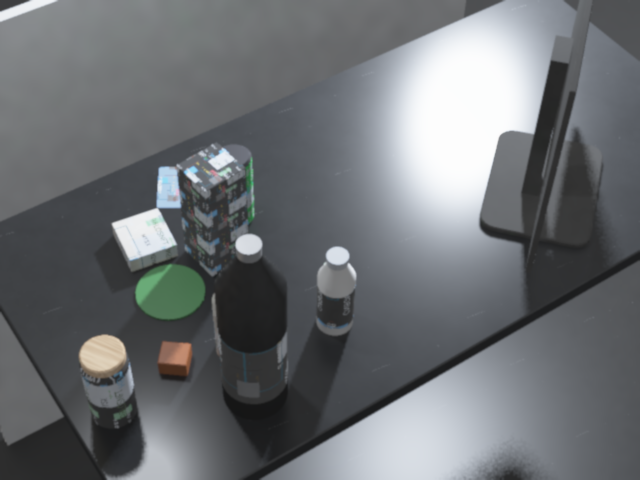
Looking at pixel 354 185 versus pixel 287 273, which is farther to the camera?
pixel 354 185

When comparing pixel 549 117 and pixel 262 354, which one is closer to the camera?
pixel 262 354

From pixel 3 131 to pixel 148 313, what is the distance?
490mm

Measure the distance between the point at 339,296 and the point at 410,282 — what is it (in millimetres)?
170

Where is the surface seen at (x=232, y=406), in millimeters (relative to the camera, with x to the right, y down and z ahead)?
(-116, 220, 1532)

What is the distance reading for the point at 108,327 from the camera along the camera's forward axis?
163.1 centimetres

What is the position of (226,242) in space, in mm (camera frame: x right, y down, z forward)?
(-134, 4, 1663)

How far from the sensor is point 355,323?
5.391ft

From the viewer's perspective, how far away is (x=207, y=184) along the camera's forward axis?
156.2 cm

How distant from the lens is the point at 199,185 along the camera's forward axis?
61.46 inches

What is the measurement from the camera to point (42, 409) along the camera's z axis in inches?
98.76

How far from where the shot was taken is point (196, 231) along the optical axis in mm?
1650

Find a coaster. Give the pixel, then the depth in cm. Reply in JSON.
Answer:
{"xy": [170, 292], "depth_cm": 166.8}

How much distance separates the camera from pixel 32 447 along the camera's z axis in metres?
2.521

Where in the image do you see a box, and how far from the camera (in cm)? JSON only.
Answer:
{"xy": [212, 206], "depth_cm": 158.5}

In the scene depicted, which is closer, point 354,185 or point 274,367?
point 274,367

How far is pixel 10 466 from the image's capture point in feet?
8.170

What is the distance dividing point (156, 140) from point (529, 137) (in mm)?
700

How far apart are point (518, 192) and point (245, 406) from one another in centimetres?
57.5
